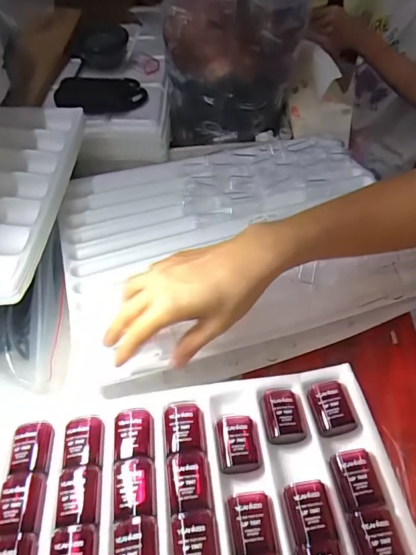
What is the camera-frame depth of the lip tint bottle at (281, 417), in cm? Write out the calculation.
Edges: (277, 388), (289, 444)
Real span across the view ≈ 4.8 cm
Apparent span = √((289 − 277)² + (444 − 388)²) = 57 px
Focal length ≈ 430 px
Depth = focal length × real span / apparent span = 430 × 4.8 / 57 = 36.2 cm
